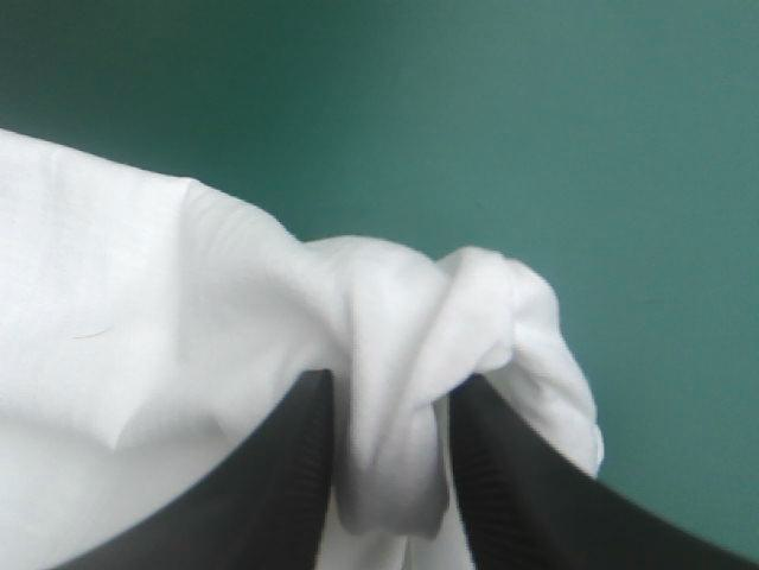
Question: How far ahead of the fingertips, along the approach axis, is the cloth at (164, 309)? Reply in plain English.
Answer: Projected onto the approach axis, the distance from the fingertips to the cloth at (164, 309) comes to 0.035 m.

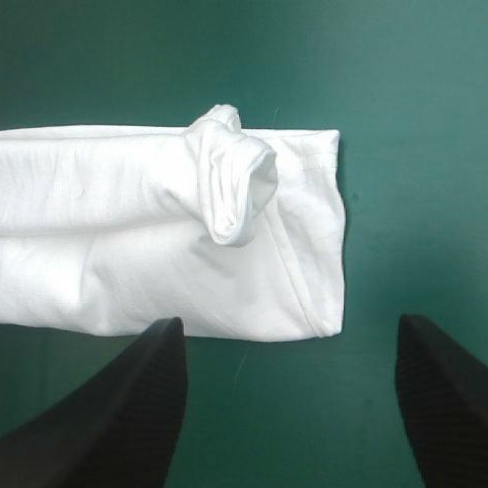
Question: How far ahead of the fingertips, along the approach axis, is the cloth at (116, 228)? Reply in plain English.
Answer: Projected onto the approach axis, the distance from the fingertips to the cloth at (116, 228) comes to 0.163 m.

